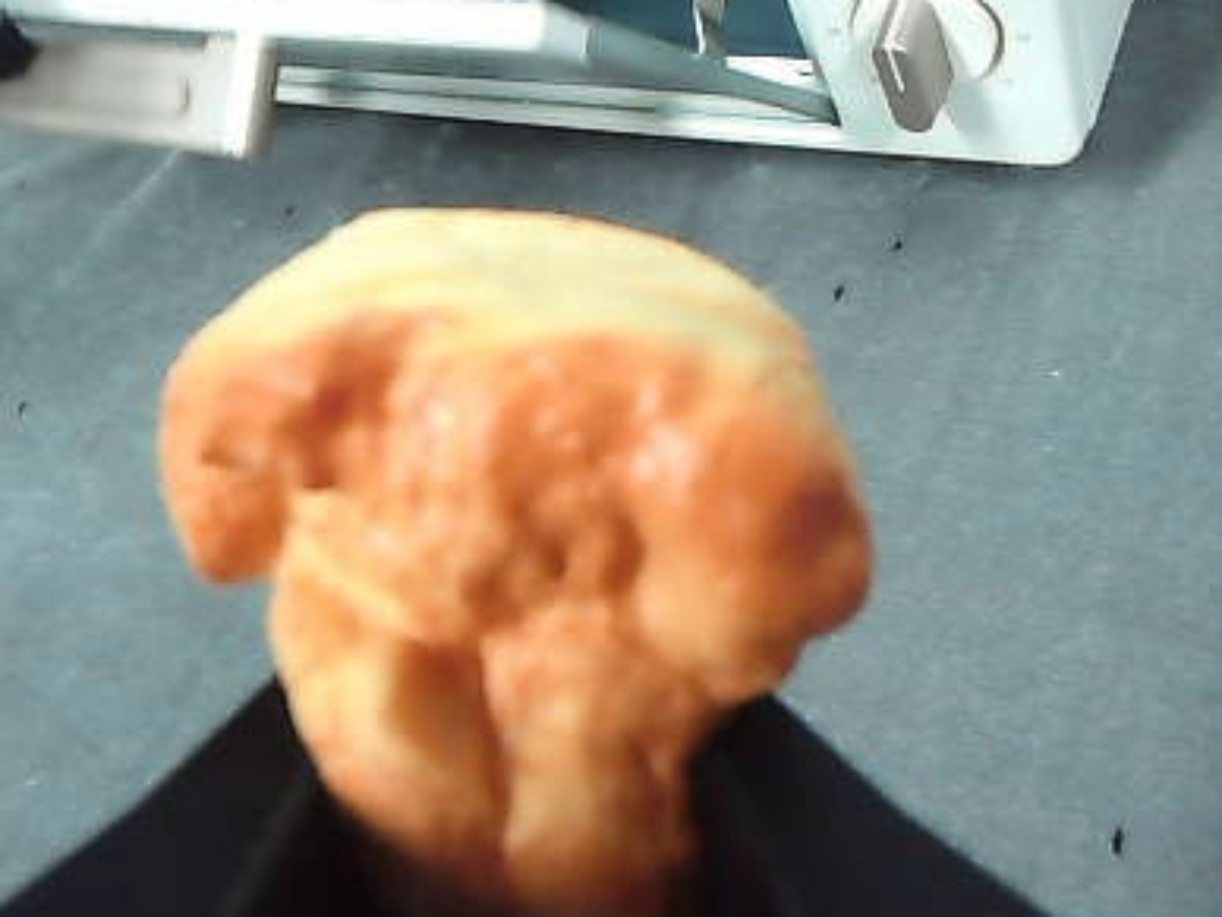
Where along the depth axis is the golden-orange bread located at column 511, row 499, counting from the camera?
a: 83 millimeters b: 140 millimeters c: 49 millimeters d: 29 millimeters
a
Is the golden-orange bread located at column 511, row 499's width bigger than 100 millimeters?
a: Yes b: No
b
